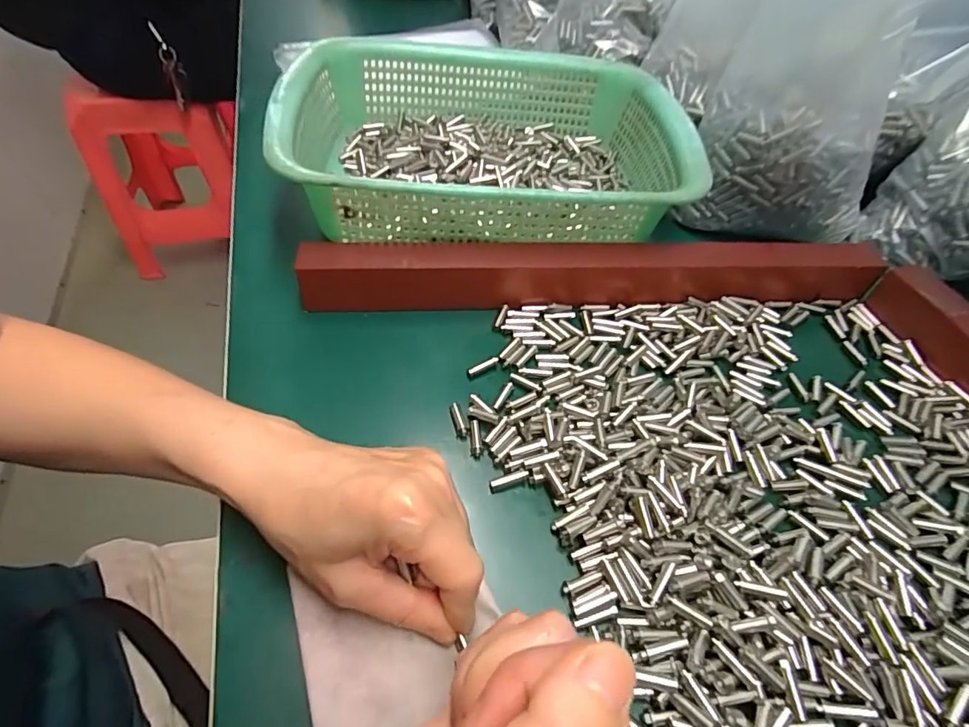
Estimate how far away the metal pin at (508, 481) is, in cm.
26.9
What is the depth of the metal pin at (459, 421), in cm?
29.0
